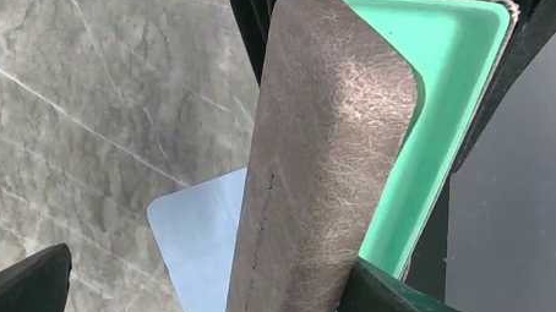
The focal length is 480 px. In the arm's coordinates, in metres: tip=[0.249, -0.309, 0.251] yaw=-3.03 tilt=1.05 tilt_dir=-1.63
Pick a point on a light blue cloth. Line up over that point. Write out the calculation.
Light blue cloth: pixel (192, 222)
Spot straight below the gripper: (124, 267)
Gap right in the picture: about 0.055 m
Gap up in the picture: about 0.038 m
Picture right, in the arm's axes = (cos(yaw), sin(yaw)) = (cos(-3.03), sin(-3.03)) = (-0.994, -0.111)
Picture up, in the arm's axes = (-sin(yaw), cos(yaw)) = (0.111, -0.994)
Move = gap right * picture right + gap up * picture up = 0.055 * (-0.994, -0.111) + 0.038 * (0.111, -0.994) = (-0.050, -0.044) m
New position = tip + move = (0.249, -0.309) + (-0.050, -0.044) = (0.199, -0.353) m
Length of the move = sqrt((-0.050)^2 + (-0.044)^2) = 0.067 m
Lined up already (within 0.02 m)? 0.067 >= 0.02, so no
